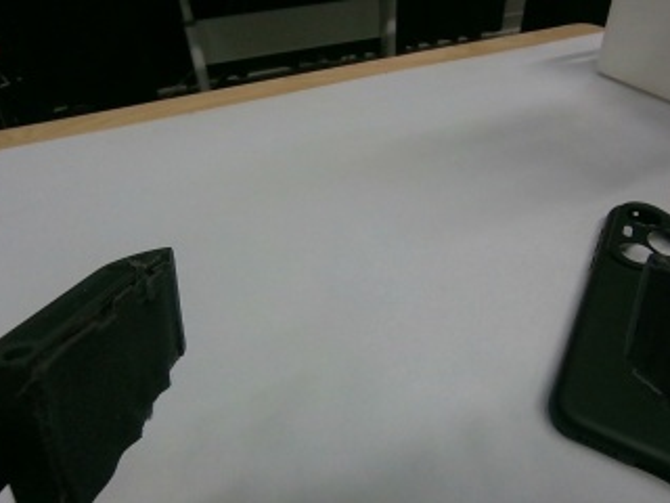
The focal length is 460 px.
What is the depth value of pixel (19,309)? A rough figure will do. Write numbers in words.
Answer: twenty-four centimetres
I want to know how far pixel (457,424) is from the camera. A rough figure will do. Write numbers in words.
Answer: seventeen centimetres
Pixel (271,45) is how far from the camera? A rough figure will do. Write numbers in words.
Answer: one hundred seventy-one centimetres
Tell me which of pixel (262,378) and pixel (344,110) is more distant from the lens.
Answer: pixel (344,110)
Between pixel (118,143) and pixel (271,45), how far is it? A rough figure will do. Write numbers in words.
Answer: one hundred fifty centimetres
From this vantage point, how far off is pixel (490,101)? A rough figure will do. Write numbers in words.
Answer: forty-one centimetres
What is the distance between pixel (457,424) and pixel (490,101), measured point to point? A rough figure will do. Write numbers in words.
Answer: thirty-two centimetres
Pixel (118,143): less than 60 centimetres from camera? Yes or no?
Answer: yes
